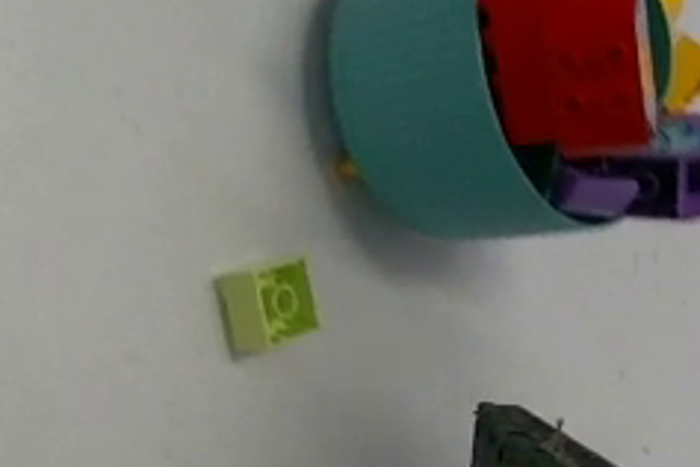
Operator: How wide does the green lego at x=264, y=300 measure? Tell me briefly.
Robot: Roughly 3.9 centimetres.
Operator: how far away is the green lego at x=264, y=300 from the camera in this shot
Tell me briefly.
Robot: Roughly 46.1 centimetres.
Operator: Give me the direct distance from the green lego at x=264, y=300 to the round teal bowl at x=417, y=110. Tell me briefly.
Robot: Looks like 9.7 centimetres.
